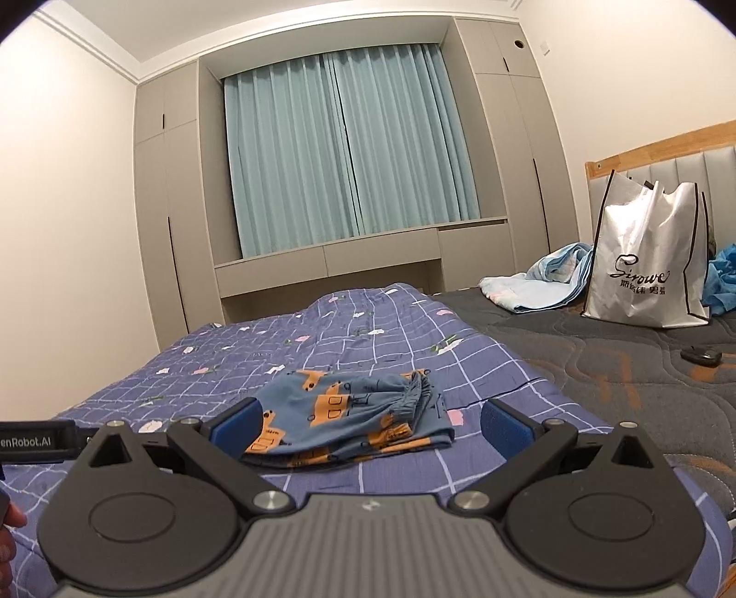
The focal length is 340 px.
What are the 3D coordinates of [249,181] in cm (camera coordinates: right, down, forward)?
(-93.0, -105.2, 233.0)

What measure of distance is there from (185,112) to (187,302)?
1.340 m

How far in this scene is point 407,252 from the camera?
200.6 cm

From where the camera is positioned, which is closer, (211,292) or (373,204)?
(211,292)

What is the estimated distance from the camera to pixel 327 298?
1465 millimetres

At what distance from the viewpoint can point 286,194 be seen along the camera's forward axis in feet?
7.761

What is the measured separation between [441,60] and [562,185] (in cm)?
146.8

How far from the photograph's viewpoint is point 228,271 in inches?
78.19

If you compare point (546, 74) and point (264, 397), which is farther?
point (546, 74)

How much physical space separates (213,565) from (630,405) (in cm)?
44.7

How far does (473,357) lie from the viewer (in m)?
0.495

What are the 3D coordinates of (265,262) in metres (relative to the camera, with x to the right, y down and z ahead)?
(-0.648, -0.346, 1.987)

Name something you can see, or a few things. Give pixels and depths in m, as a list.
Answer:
- white shopping bag (649,262): 0.521 m
- pants (350,419): 0.328 m
- crumpled light blue blanket (538,281): 1.126 m
- dark grey mattress (621,368): 0.418 m

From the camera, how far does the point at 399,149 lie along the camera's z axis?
2324mm

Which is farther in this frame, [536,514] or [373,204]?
[373,204]

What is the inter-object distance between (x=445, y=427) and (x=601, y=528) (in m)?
0.268

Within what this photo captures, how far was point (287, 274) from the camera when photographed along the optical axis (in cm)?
200.5

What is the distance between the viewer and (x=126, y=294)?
5.705 feet
